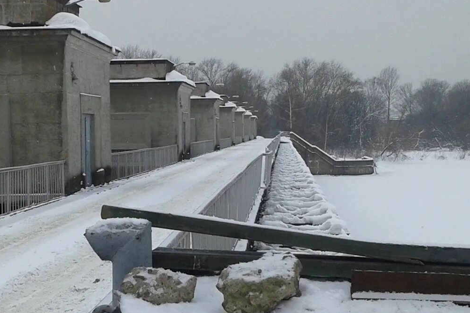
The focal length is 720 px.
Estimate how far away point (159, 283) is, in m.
2.869
